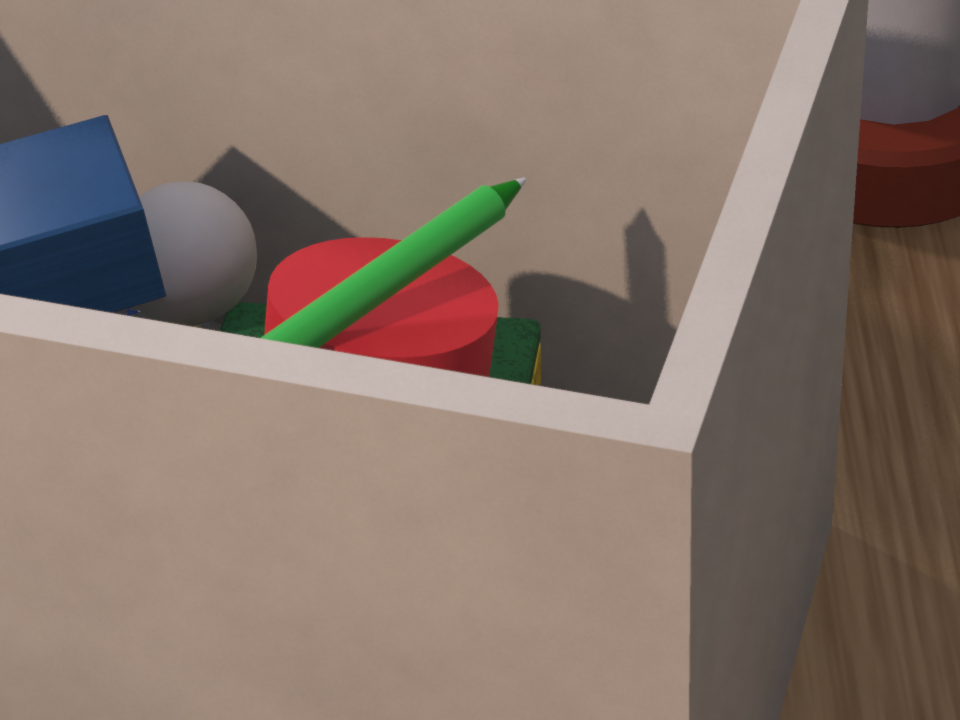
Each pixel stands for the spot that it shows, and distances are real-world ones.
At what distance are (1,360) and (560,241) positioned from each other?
0.737 feet

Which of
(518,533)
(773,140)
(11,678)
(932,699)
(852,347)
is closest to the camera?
(518,533)

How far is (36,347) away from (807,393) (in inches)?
8.76

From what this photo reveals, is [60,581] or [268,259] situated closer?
[60,581]

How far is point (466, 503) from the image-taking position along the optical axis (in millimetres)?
471

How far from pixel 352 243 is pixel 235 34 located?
0.268 ft

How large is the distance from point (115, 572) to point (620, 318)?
0.21 metres

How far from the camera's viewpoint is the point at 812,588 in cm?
70.1

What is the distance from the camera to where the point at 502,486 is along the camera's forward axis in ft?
1.52

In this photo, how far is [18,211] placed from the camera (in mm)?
608

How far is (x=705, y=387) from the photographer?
45.5 cm

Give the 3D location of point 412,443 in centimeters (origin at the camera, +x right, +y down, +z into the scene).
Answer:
(-1.4, 1.7, 46.4)

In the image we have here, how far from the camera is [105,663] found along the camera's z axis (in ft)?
1.80

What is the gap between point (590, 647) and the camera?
489 millimetres

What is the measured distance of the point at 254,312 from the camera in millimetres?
672

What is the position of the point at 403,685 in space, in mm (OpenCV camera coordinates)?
(-18, 75, 518)

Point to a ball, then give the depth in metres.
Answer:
(198, 252), 0.648 metres

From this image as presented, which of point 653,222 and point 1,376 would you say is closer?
point 1,376
